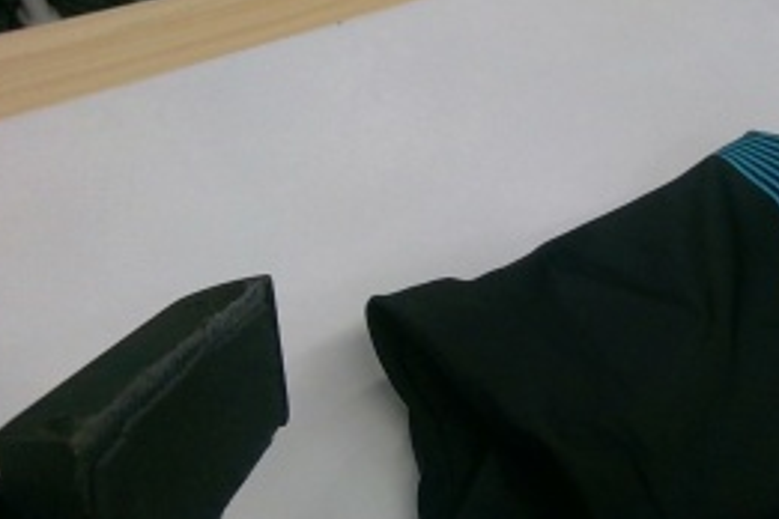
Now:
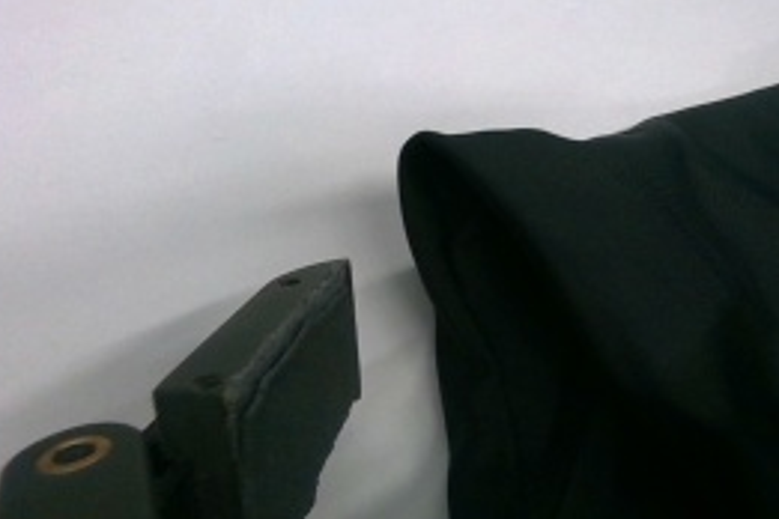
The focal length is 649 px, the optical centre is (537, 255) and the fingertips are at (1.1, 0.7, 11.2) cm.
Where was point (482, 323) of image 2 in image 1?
[428, 404]
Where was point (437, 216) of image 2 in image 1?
[393, 342]
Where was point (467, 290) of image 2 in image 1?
[417, 385]
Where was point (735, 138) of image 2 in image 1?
[609, 240]
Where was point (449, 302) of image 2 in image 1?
[411, 396]
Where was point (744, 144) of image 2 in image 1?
[615, 243]
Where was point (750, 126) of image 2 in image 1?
[622, 229]
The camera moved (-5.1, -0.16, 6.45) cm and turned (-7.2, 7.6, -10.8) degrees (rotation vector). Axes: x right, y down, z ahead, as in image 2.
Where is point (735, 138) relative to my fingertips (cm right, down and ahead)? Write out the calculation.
Same point in image 1: (609, 240)
Lens distortion: small
Corrected for the turn = (609, 240) rotated by (7.2, -7.6, 10.8) degrees = (533, 164)
Shift in x = 533 − 735 = -202 px
Pixels from centre = 533 − 537 = -4 px
Depth = (focal length × move right − pixels from centre × move ahead) ÷ shift = (649 × (-5.1) − (-4) × 6.45) ÷ (-202) = (-3309.9 − (-25.8)) ÷ (-202) = -3284.1 ÷ (-202) = 16.3 cm
Right of the camera = (x − centre x) × depth ÷ focal length = (735 − 537) × 16.3 ÷ 649 = 5.0 cm
Down from the camera = (y − centre y) × depth ÷ focal length = (138 − 255) × 16.3 ÷ 649 = -2.9 cm
From the fingertips = (right, down, depth) − fingertips = (5.0, -2.9, 16.3) − (1.1, 0.7, 11.2) = (3.9, -3.6, 5.1) cm
Between the fingers? no
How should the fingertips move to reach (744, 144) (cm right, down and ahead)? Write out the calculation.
Same point in image 1: (615, 243)
Lens distortion: small
Corrected for the turn = (615, 243) rotated by (7.2, -7.6, 10.8) degrees = (538, 168)
Shift in x = 538 − 744 = -206 px
Pixels from centre = 538 − 537 = 1 px
Depth = (focal length × move right − pixels from centre × move ahead) ÷ shift = (649 × (-5.1) − 1 × 6.45) ÷ (-206) = (-3309.9 − 6.45) ÷ (-206) = -3316.35 ÷ (-206) = 16.1 cm
Right of the camera = (x − centre x) × depth ÷ focal length = (744 − 537) × 16.1 ÷ 649 = 5.1 cm
Down from the camera = (y − centre y) × depth ÷ focal length = (144 − 255) × 16.1 ÷ 649 = -2.8 cm
From the fingertips = (right, down, depth) − fingertips = (5.1, -2.8, 16.1) − (1.1, 0.7, 11.2) = (4.0, -3.5, 4.9) cm
Between the fingers? no
